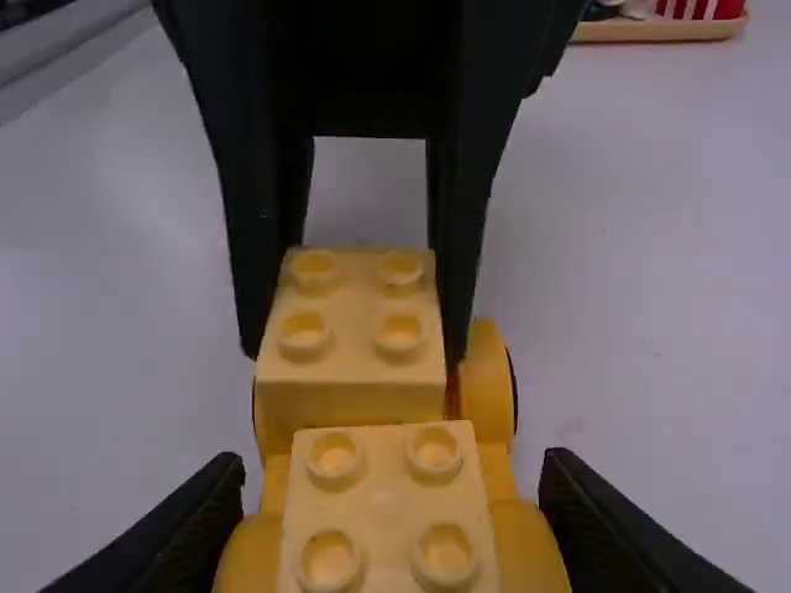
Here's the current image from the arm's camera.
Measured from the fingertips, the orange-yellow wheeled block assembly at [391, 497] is 0.7 in away.
